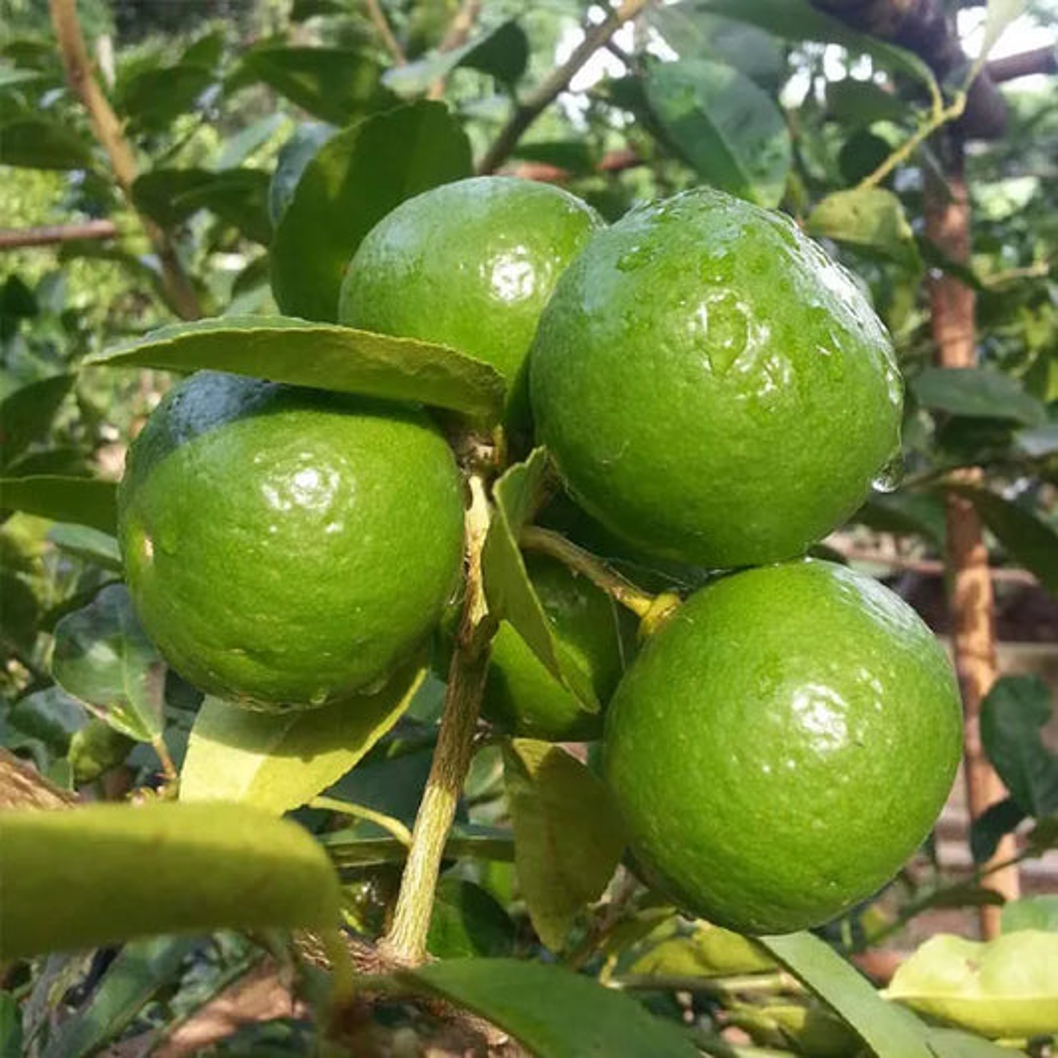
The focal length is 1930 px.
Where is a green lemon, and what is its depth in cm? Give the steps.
Position in the image: (783, 747)
Edges: (683, 906), (882, 588)
Apparent span = √((882 - 683)² + (906 - 588)²) = 375 px
Physical span ≈ 5.2 cm
Distance from the camera = focal length × physical span / apparent span = 1930 × 5.2 / 375 = 26.8 cm
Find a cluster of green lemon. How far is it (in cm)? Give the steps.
Position in the image: (658, 459)
Edges: (199, 376), (955, 709)
Apparent span = √((955 - 199)² + (709 - 376)²) = 826 px
Physical span ≈ 11.5 cm
Distance from the camera = focal length × physical span / apparent span = 1930 × 11.5 / 826 = 26.9 cm
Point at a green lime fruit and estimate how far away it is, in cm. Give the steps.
Position in the image: (713, 384)
Edges: (590, 241), (836, 523)
Apparent span = √((836 - 590)² + (523 - 241)²) = 374 px
Physical span ≈ 5.2 cm
Distance from the camera = focal length × physical span / apparent span = 1930 × 5.2 / 374 = 26.8 cm
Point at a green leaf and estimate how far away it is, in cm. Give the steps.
Position in the image: (322, 360)
Edges: (92, 356), (501, 384)
Apparent span = √((501 - 92)² + (384 - 356)²) = 410 px
Physical span ≈ 5.4 cm
Distance from the camera = focal length × physical span / apparent span = 1930 × 5.4 / 410 = 25.4 cm
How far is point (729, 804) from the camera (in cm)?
26.6
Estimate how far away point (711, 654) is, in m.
0.271
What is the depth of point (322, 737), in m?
0.296
